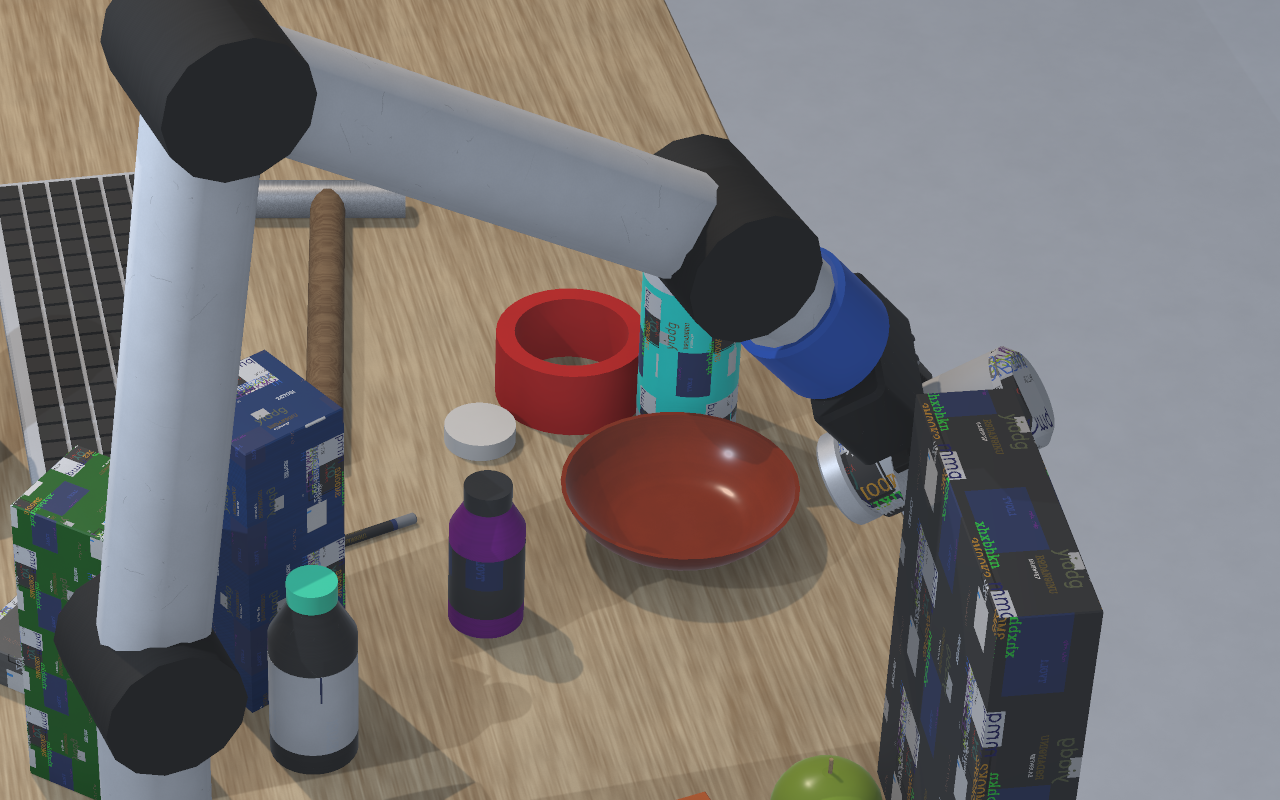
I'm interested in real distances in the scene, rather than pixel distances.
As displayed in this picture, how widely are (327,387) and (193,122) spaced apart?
706 millimetres

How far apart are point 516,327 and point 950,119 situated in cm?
172.7

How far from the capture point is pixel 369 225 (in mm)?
2702

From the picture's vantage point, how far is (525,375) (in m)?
2.497

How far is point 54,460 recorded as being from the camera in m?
2.443

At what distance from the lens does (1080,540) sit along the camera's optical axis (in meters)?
3.599

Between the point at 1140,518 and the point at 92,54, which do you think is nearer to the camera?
the point at 92,54

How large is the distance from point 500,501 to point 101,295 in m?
0.432

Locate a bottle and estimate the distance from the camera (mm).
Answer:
(313,676), 2193 mm

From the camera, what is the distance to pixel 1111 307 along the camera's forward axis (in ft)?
12.826

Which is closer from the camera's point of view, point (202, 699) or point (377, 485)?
point (202, 699)

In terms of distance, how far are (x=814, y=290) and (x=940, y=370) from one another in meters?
1.776

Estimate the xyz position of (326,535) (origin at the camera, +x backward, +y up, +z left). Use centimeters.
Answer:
(-224.7, -8.0, 18.5)

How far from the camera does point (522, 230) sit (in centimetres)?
196.4

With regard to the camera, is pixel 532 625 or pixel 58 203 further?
pixel 58 203

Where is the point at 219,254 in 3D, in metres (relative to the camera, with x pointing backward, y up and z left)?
(-1.876, 0.072, 0.208)

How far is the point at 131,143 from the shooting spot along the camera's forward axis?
2.775m

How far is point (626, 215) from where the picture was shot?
197.6 cm

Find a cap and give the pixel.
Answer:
(480,431)
